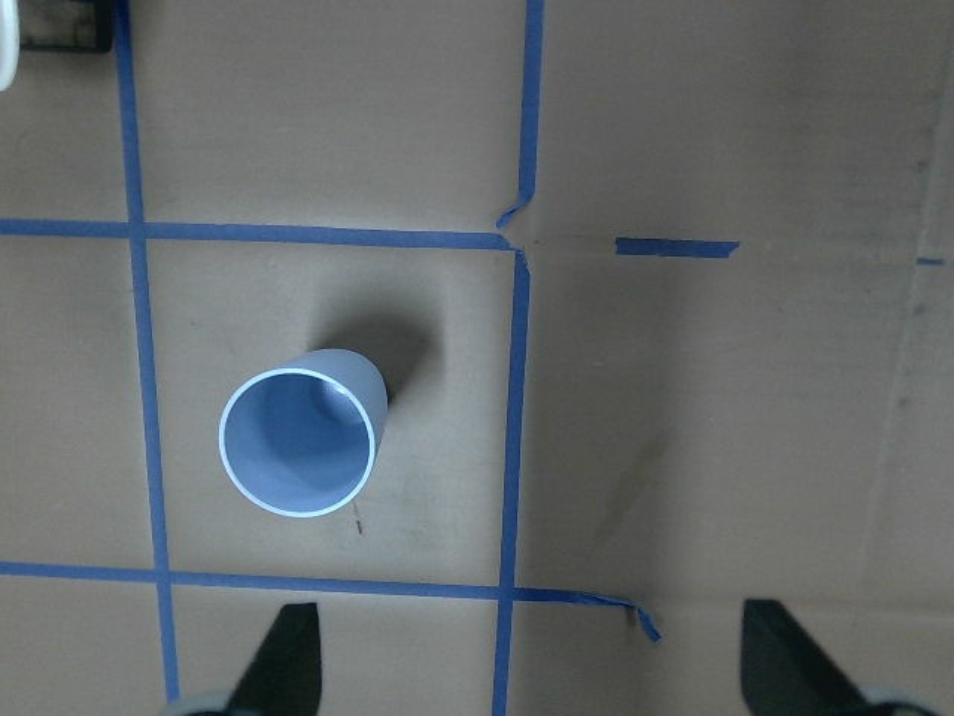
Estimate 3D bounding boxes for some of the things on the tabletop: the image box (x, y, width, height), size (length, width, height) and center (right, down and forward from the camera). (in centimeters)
1. light blue cup: [219, 349, 169, 169]; [7.9, 7.8, 9.7]; [-8.9, 3.4, 40.0] cm

